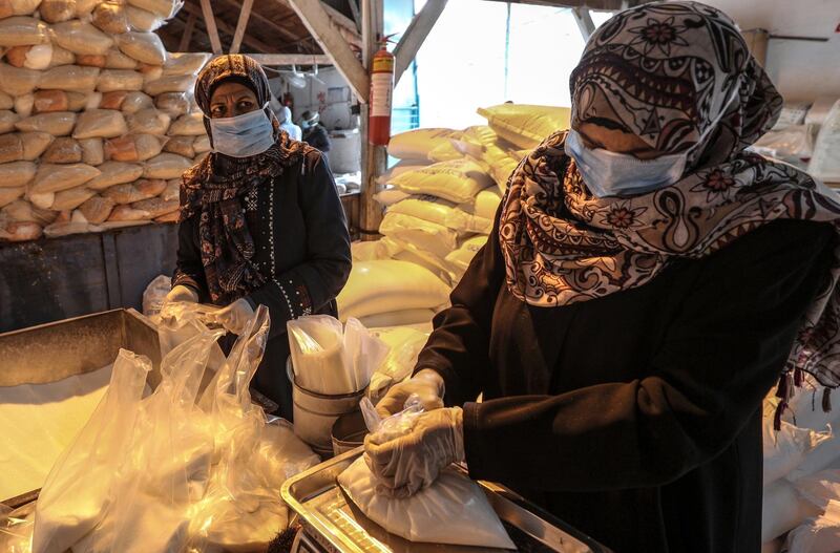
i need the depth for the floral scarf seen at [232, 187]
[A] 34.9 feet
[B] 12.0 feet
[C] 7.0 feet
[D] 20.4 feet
[C] 7.0 feet
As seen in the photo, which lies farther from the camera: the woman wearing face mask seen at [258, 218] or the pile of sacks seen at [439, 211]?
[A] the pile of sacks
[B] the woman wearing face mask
[A] the pile of sacks
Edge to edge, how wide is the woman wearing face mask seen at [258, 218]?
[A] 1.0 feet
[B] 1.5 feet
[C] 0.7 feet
[B] 1.5 feet
